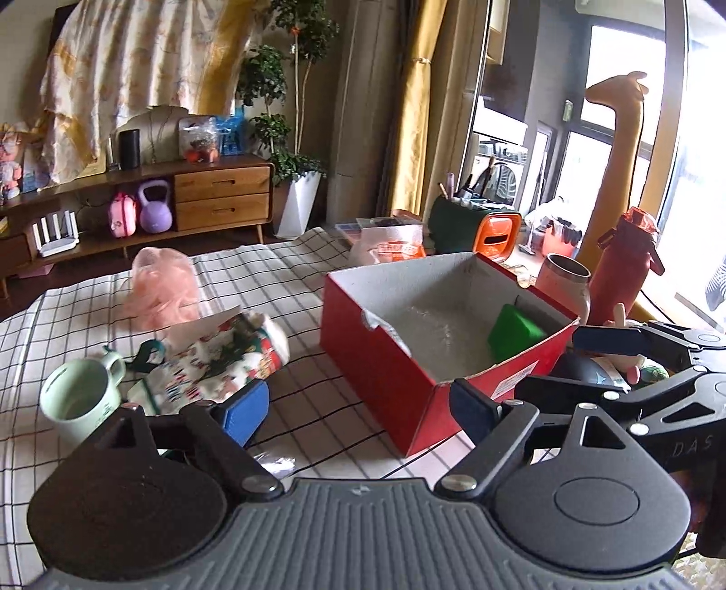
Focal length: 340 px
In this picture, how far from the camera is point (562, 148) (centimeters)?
236 centimeters
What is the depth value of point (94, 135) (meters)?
1.11 meters
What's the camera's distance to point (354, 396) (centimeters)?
38 centimeters
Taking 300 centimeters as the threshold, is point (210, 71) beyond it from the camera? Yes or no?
No
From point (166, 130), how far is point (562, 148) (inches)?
117 inches
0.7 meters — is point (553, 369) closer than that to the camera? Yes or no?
Yes
